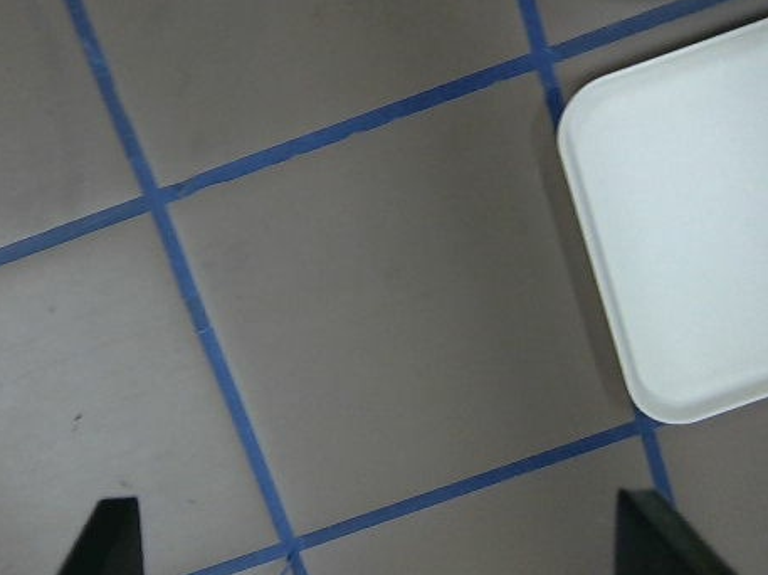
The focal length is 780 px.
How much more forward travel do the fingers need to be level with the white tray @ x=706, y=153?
0.313 metres
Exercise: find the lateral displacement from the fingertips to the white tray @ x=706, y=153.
right by 0.219 metres
